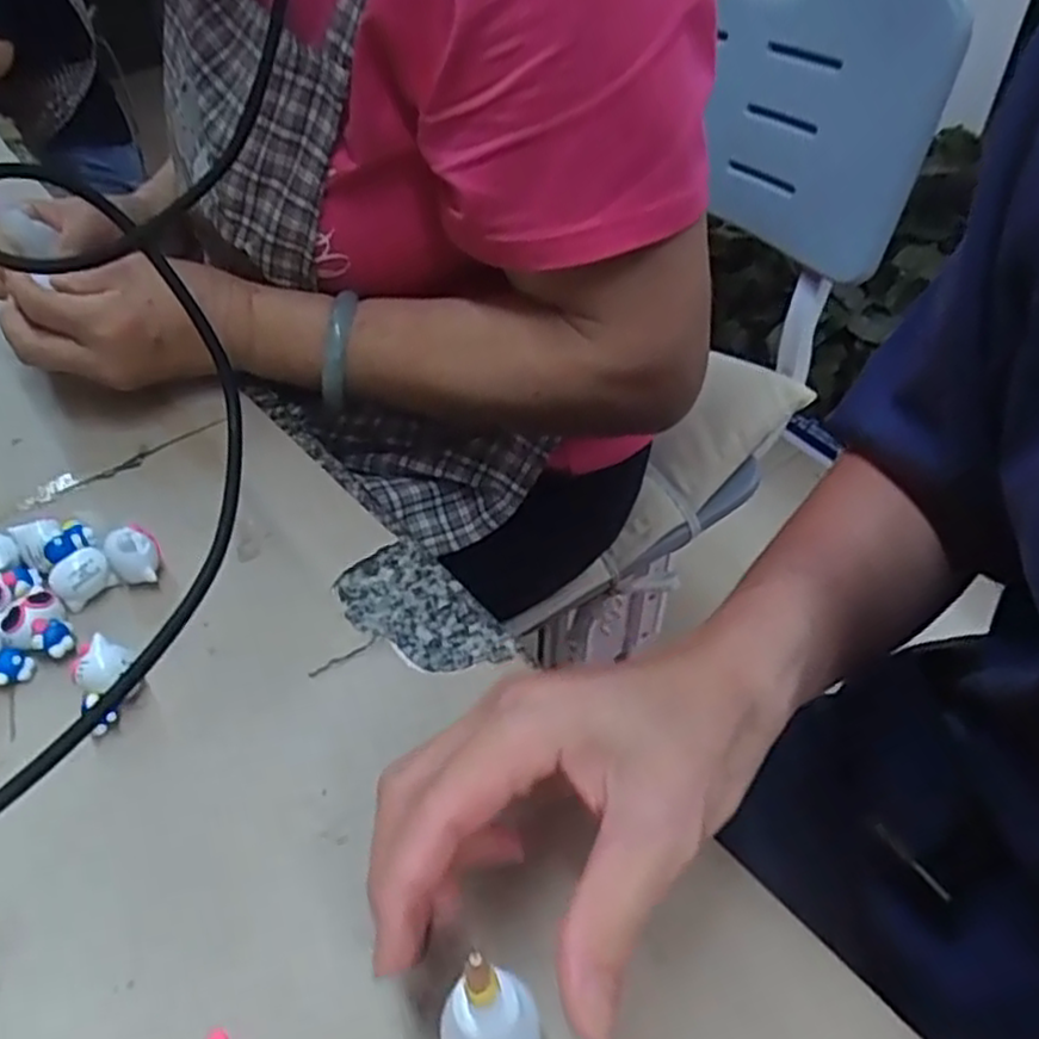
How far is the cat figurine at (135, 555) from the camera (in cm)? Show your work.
Edge pixels: (100, 548), (160, 548)
Actual size: about 2.7 cm
Size in pixels = 160 - 100 = 60 px
Focal length: about 840 px
Depth = focal length * actual size / size in pixels = 840 * 2.7 / 60 = 37.8 cm
